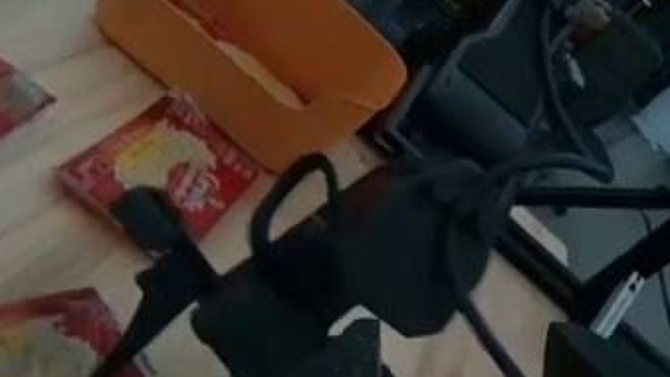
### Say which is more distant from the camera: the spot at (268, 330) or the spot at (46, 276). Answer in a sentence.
My answer is the spot at (46, 276).

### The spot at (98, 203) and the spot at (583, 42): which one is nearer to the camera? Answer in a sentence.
The spot at (98, 203) is in front.

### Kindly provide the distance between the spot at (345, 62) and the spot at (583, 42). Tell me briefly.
288.2 centimetres or so.

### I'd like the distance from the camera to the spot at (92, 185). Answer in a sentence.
That's 46.0 centimetres.

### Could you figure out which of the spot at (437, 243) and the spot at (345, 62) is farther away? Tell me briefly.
The spot at (345, 62), by depth.

